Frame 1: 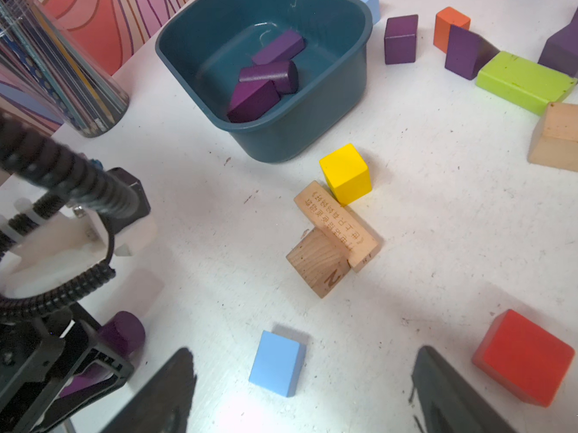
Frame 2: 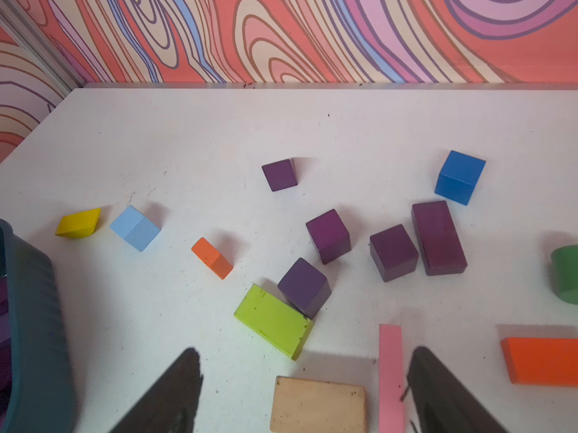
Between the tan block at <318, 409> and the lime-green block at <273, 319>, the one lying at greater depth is the lime-green block.
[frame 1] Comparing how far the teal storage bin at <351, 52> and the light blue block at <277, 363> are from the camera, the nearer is the light blue block.
